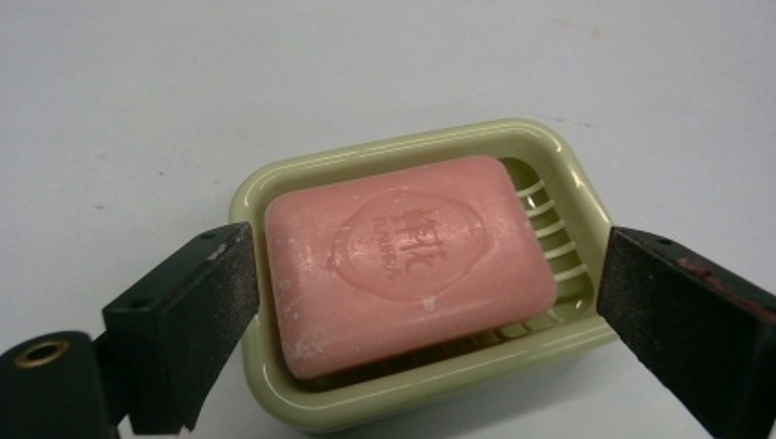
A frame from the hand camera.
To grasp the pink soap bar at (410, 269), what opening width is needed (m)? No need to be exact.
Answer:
0.05
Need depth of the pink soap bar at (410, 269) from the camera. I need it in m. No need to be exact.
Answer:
0.11
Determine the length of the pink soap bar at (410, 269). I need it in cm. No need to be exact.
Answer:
8
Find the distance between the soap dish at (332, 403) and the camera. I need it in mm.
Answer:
103
